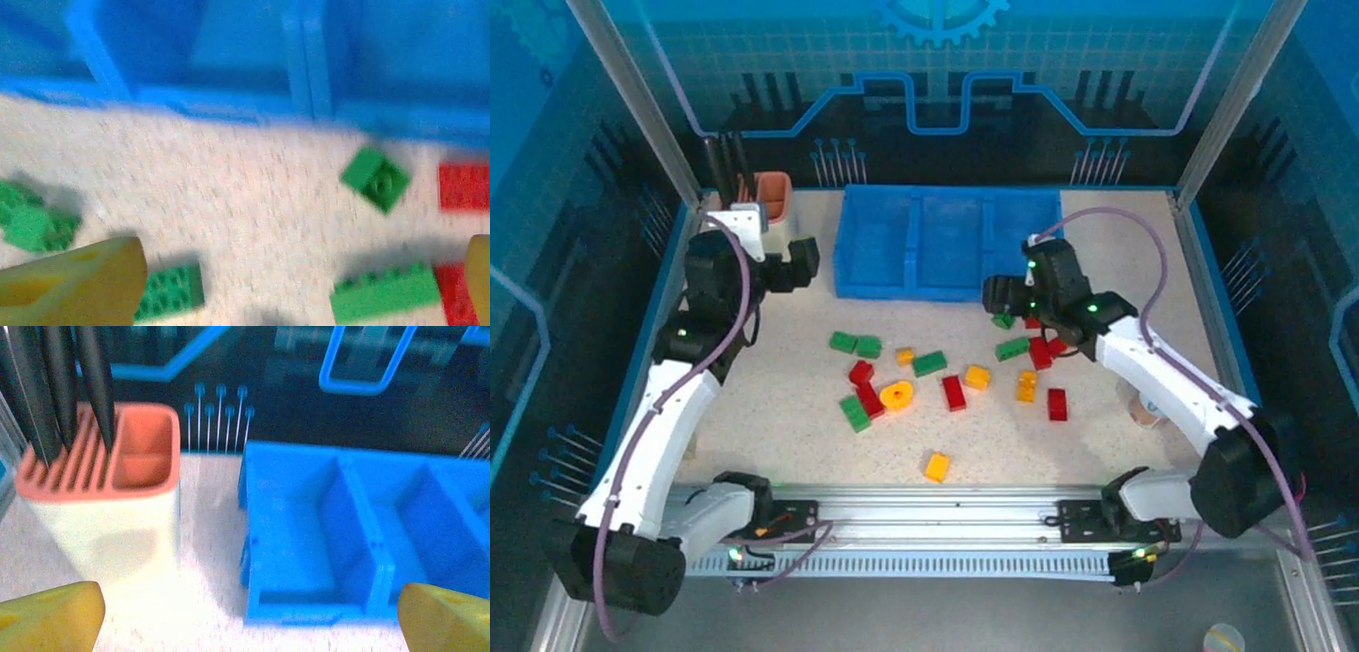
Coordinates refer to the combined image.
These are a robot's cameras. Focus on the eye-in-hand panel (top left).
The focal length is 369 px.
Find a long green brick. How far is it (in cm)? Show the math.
Position in the image: (384, 295)
Opposite edges: (332, 305), (436, 281)
Span in the image = √((436 - 332)² + (305 - 281)²) = 107 px
Real span ≈ 6.4 cm
Distance from the camera = focal length · real span / span in the image = 369 · 6.4 / 107 = 22.1 cm
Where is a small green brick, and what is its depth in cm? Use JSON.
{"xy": [374, 177], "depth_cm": 24.9}
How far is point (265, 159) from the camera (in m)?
0.295
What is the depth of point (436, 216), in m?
0.251
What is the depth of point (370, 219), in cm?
26.1
